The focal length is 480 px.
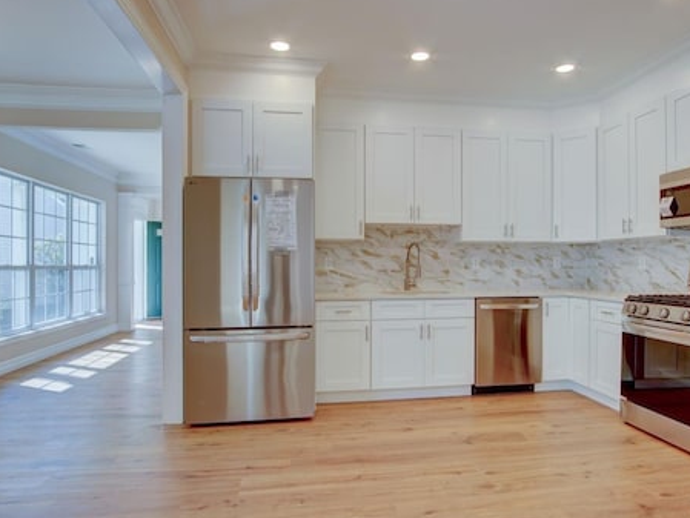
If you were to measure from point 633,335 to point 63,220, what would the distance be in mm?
6757

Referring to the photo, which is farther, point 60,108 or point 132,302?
point 132,302

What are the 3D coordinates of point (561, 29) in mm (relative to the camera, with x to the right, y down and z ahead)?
(1403, -1478, 3089)

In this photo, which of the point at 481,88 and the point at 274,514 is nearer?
the point at 274,514

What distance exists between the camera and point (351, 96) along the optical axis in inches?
166

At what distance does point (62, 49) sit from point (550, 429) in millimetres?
4315

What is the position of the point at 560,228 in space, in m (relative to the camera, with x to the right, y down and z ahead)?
(1.97, -0.28, 4.34)

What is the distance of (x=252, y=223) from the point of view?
345 cm

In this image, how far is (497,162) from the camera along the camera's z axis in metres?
4.35

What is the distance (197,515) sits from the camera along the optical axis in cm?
225

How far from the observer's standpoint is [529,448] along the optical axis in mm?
2956

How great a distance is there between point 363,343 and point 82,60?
118 inches

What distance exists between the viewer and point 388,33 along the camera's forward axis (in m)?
3.17

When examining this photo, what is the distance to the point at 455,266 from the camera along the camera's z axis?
4.64m

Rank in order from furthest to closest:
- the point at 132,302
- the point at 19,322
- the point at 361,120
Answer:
1. the point at 132,302
2. the point at 19,322
3. the point at 361,120

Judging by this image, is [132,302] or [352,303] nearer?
[352,303]

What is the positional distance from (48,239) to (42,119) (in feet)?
7.88

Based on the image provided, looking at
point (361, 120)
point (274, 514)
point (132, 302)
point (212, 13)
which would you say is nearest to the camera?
point (274, 514)

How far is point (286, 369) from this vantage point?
3524 mm

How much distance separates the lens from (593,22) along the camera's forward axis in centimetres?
298

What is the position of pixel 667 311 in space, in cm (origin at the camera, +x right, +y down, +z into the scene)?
(202, 33, 294)

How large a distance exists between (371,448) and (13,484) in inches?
76.7

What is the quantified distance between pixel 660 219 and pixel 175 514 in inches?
140
